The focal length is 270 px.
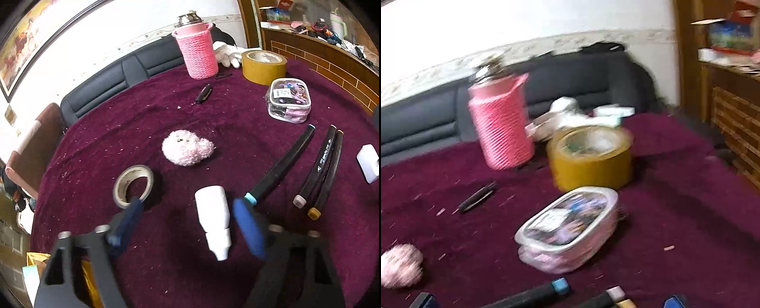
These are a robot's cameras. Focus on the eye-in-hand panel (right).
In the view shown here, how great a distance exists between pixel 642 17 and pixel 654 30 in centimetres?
10.8

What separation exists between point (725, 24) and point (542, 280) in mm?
1083

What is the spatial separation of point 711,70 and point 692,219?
107.3 centimetres

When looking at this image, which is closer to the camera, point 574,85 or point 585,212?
point 585,212

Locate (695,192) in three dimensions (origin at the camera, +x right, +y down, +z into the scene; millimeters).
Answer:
(148, 38, 293)

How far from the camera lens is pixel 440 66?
144.3 centimetres

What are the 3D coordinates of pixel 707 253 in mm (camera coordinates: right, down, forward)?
(130, 85, 214)

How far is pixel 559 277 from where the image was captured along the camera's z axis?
0.704ft

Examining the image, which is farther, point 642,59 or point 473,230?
point 642,59

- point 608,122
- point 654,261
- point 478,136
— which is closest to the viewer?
point 654,261

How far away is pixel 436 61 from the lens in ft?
4.68

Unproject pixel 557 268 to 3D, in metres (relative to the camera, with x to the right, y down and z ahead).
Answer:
(-0.011, 0.097, 0.215)

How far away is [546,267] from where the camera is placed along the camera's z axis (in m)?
0.22

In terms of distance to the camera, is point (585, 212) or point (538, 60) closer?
point (585, 212)

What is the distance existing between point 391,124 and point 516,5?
0.97m

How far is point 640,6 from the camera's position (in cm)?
145.5

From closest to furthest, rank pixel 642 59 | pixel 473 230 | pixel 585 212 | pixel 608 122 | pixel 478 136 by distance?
pixel 585 212 → pixel 473 230 → pixel 608 122 → pixel 478 136 → pixel 642 59

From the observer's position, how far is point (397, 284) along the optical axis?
7.90 inches

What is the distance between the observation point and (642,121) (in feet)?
1.74

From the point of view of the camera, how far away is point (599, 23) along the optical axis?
58.38 inches

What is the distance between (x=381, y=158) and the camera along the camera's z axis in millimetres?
1286

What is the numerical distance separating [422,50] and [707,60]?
5.028 ft

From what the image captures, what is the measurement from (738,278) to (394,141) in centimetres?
159.9
